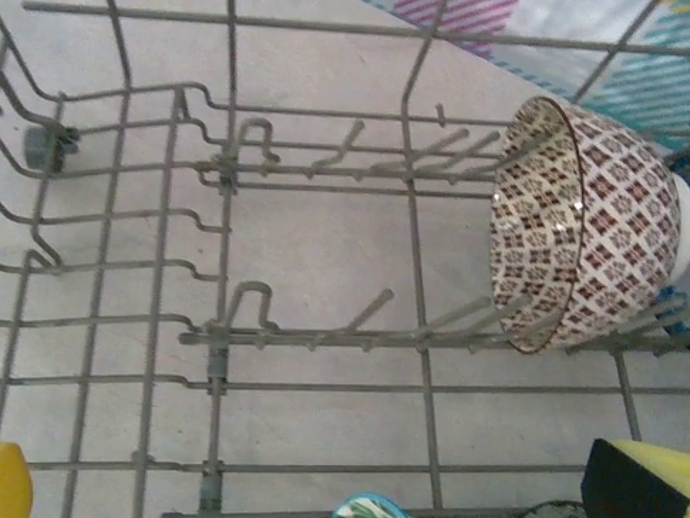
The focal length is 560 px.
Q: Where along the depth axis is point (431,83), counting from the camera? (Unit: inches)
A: 16.8 in
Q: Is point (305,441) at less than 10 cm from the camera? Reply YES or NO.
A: NO
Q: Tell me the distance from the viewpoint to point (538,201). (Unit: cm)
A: 30.9 cm
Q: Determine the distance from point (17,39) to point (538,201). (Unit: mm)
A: 370 mm
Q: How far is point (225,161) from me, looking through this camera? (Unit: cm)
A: 32.2 cm
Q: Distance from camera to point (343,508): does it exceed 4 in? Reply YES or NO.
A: YES
